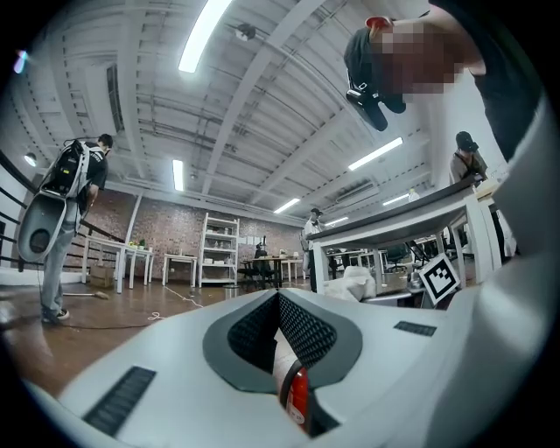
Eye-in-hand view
Compute the depth of the spot at pixel [287, 120] in camera coordinates.
1) 603 cm
2) 357 cm
3) 211 cm
3

What depth would a depth sensor at the camera report for the spot at pixel [270, 100]?
1) 82 cm
2) 252 cm
3) 119 cm
4) 173 cm
4

From where this photo was taken, how far away is the spot at pixel [283, 278]?
1) 1041 cm
2) 497 cm
3) 2180 cm
2

Distance from camera: which is greater, the spot at pixel [193, 168] or the spot at pixel [257, 105]?
1) the spot at pixel [193, 168]
2) the spot at pixel [257, 105]
1

Judging by depth only, is the spot at pixel [327, 208] nearer to the viewer than the spot at pixel [378, 267]?
1) No
2) Yes
1

What's the spatial distance between the spot at pixel [270, 100] and the spot at pixel [193, 168]?
1) 120 cm
2) 1245 cm
3) 261 cm
4) 570 cm
3

what's the real distance the spot at pixel [287, 120] to the spot at pixel [327, 208]
1) 228 cm
2) 406 cm
3) 723 cm
4) 1288 cm
2

